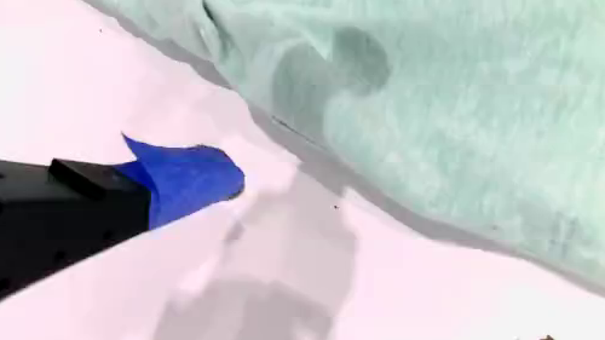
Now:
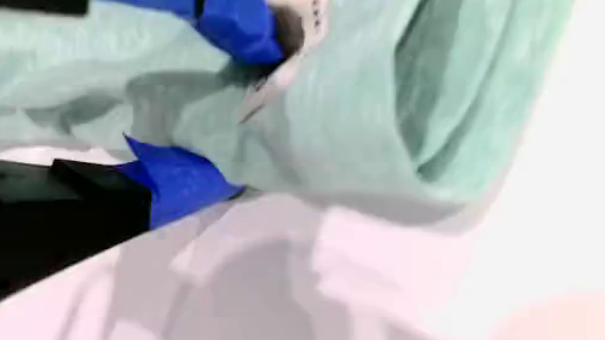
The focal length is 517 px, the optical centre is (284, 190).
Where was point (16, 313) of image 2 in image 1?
[155, 274]
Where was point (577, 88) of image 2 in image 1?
out of view
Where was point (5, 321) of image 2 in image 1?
[141, 279]
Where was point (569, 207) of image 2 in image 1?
out of view
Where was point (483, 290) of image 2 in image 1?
out of view
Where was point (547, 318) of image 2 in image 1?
out of view
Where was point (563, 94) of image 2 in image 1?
out of view
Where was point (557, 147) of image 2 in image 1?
out of view
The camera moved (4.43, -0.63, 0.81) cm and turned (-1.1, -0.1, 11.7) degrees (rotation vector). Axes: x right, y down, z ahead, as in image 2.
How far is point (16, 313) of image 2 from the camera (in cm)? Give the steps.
In image 1: (155, 274)
Lens distortion: too large to triangulate
Estimated depth ≈ 15.3 cm
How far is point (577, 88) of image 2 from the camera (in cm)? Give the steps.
In image 1: out of view, so can't triangulate
Estimated depth ≈ 7.8 cm
